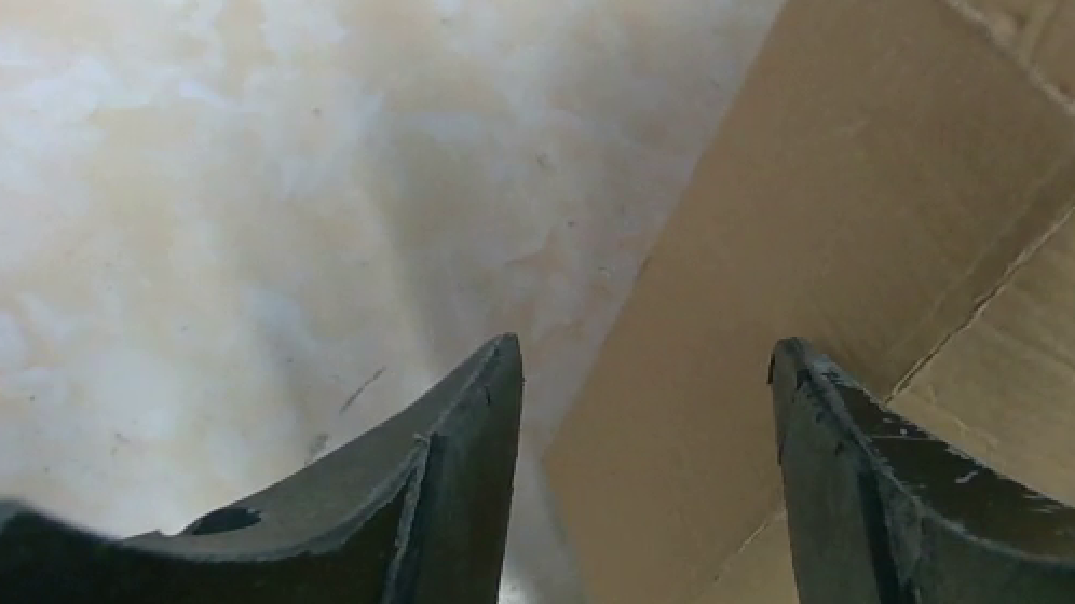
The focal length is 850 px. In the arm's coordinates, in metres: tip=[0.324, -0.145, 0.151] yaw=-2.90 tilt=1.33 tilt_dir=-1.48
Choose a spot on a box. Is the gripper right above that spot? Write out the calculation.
Box: at (922, 197)
Spot straight below the gripper: (419, 467)
Gap right in the image ≈ 0.021 m
Gap up in the image ≈ 0.019 m
Image right, in the arm's axes = (cos(yaw), sin(yaw)) = (cos(-2.90), sin(-2.90)) = (-0.971, -0.239)
Image up, in the arm's axes = (-sin(yaw), cos(yaw)) = (0.239, -0.971)
Move = gap right × image right + gap up × image up = 0.021 × (-0.971, -0.239) + 0.019 × (0.239, -0.971) = (-0.016, -0.023) m
Goal = tip + move = (0.324, -0.145) + (-0.016, -0.023) = (0.308, -0.168) m
Length of the move = √((-0.016)² + (-0.023)²) = 0.028 m
Lined up (within 0.02 m)? 0.028 ≥ 0.02, so no
